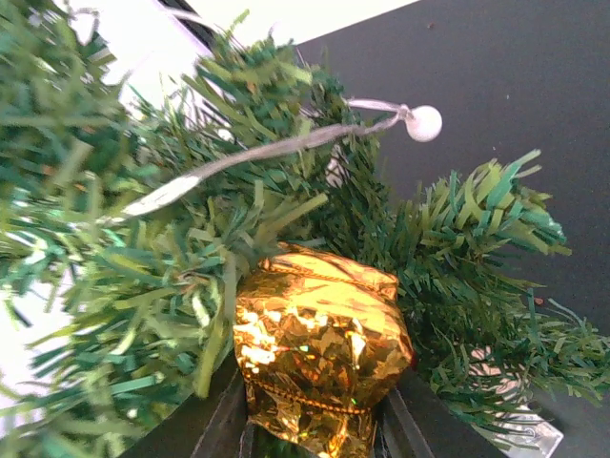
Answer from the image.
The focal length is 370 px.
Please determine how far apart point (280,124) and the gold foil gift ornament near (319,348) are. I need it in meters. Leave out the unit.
0.051

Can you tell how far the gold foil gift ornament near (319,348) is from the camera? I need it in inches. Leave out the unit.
2.8

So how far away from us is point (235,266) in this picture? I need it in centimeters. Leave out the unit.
8.3

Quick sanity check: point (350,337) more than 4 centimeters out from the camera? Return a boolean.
true

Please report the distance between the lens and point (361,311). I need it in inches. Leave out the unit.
2.8

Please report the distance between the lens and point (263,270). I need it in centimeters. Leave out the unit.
8.5

